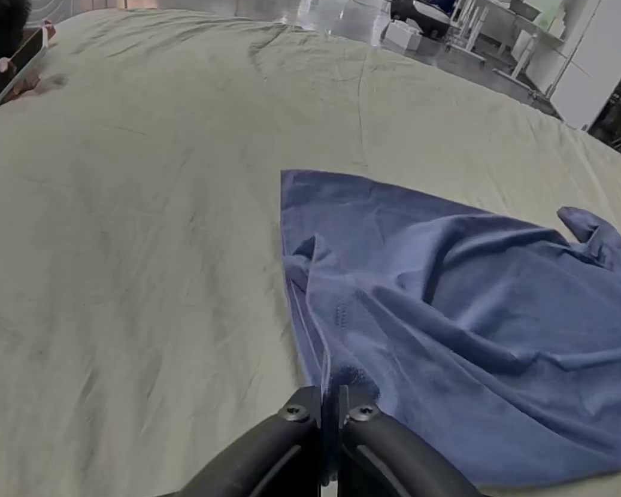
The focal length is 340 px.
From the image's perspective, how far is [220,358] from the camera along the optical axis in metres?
0.227

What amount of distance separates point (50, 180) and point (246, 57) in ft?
1.439

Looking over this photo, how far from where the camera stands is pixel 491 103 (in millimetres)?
732

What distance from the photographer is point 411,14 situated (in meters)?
3.068

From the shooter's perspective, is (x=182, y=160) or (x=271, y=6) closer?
(x=182, y=160)

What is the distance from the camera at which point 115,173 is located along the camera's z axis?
0.320 m

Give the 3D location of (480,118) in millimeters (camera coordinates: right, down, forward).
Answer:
(360, -277, 634)

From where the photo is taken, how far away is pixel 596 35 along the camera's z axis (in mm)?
1915

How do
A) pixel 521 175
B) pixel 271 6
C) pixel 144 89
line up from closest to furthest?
pixel 144 89
pixel 521 175
pixel 271 6

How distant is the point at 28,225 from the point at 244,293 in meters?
0.226

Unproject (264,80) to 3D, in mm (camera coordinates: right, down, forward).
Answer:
(-78, -278, 520)

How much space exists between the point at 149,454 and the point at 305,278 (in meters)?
0.172

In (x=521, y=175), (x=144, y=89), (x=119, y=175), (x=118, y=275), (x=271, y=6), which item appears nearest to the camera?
(x=118, y=275)

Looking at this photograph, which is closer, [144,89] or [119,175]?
[119,175]

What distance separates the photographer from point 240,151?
0.382 meters

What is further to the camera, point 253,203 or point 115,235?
point 253,203

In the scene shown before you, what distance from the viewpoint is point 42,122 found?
355 mm

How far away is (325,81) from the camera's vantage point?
22.27 inches

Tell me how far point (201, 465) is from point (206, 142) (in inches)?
13.14

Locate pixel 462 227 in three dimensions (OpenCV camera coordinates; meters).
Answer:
(0.154, -0.021, 0.325)

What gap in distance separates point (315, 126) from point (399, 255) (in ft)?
0.808

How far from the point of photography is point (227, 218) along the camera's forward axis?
0.312 m

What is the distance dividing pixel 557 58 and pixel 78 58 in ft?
13.188
